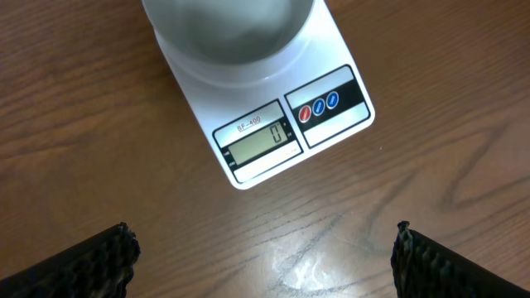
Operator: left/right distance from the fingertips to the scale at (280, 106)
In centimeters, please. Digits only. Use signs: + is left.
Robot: -1.2
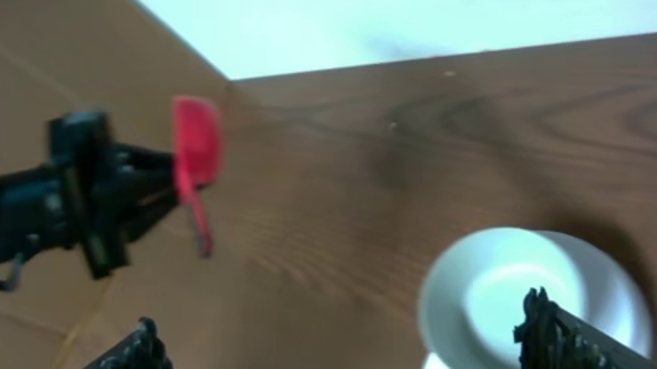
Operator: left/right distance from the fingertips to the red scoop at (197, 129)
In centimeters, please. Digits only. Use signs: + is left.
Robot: +8.7
